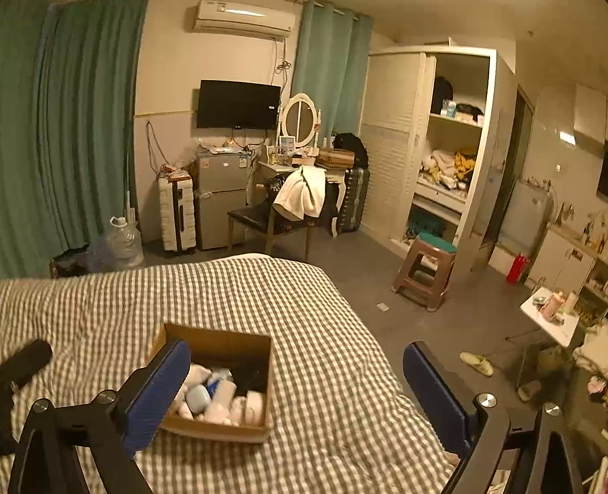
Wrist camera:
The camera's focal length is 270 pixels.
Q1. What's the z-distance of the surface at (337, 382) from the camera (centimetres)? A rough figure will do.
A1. 53 centimetres

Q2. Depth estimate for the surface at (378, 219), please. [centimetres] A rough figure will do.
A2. 289 centimetres

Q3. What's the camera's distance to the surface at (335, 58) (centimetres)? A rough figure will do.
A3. 238 centimetres

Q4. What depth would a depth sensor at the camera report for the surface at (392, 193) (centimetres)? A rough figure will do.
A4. 268 centimetres

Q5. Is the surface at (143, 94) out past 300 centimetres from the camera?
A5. no

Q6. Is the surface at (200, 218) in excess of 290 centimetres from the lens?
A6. no

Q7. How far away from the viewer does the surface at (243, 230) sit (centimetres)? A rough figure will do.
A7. 224 centimetres

